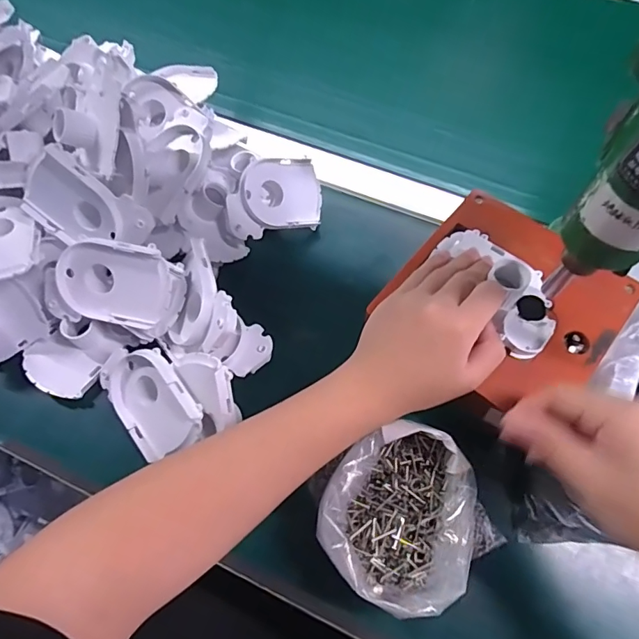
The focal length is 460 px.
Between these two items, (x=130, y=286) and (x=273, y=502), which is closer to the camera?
(x=273, y=502)

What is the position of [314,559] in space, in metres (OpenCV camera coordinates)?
(-0.004, 0.172, 0.333)

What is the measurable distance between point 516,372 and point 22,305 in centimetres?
38.8

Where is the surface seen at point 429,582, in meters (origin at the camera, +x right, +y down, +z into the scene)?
(0.070, 0.166, 0.292)

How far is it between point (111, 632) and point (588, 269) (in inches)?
12.78

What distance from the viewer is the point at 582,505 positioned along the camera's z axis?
245mm

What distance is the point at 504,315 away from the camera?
0.331 metres

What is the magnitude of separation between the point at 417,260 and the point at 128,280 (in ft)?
0.742

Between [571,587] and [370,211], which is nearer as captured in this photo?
[571,587]

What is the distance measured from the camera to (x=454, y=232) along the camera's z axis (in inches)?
14.47

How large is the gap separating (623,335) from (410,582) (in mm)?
235

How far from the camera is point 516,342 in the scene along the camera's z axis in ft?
1.071

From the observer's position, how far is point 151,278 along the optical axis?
36.1cm

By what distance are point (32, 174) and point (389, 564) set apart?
38.6 cm

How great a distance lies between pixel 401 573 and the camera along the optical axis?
0.975 ft

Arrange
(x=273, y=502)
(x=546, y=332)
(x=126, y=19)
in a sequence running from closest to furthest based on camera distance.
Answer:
(x=273, y=502) → (x=546, y=332) → (x=126, y=19)

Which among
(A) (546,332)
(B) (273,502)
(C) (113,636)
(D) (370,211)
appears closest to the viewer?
(C) (113,636)

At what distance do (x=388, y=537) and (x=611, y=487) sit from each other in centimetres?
13.8

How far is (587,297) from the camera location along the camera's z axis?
34.3 centimetres

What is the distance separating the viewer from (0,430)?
1.261 feet

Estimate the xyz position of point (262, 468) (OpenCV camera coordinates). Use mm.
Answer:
(-35, 90, 283)

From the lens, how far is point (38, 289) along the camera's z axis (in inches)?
14.81

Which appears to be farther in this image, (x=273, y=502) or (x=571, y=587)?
(x=571, y=587)
